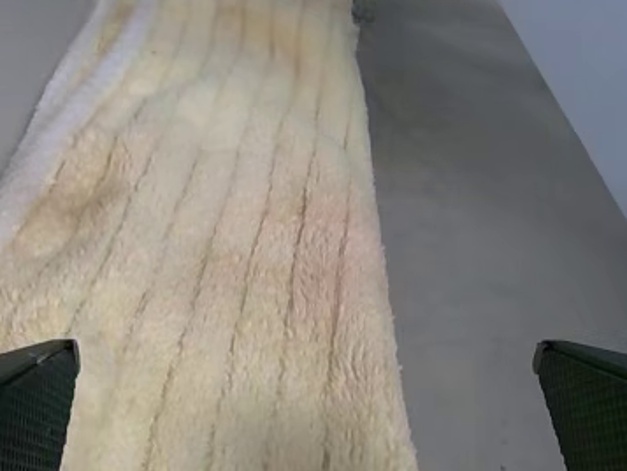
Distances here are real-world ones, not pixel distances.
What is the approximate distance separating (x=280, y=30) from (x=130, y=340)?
179 mm

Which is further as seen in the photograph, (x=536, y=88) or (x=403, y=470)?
(x=536, y=88)

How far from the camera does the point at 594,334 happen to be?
0.769ft

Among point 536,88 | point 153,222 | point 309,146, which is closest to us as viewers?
point 153,222

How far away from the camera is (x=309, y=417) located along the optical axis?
152mm

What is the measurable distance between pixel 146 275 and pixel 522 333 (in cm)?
12.1

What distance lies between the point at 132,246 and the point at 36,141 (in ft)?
0.180

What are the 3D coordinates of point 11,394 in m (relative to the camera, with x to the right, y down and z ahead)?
(-0.034, 0.018, 0.074)

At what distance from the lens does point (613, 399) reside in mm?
87

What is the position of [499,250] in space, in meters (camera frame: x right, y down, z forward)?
(0.065, 0.006, 0.253)

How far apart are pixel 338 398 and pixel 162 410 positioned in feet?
0.136

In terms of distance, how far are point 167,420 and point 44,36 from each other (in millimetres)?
176

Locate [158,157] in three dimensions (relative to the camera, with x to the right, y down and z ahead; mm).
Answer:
(-44, -22, 198)

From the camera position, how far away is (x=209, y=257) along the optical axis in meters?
0.176

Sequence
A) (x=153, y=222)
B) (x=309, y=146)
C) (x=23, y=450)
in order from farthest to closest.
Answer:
(x=309, y=146) > (x=153, y=222) > (x=23, y=450)

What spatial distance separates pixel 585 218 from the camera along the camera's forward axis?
29.8 centimetres

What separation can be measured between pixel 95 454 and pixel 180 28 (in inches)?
7.44

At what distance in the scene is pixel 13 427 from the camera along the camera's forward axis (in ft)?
0.239

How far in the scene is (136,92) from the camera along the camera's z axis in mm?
225

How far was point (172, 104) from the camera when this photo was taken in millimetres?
224

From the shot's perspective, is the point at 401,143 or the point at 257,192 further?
the point at 401,143

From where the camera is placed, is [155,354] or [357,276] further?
[357,276]

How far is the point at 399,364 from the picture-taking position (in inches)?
7.33
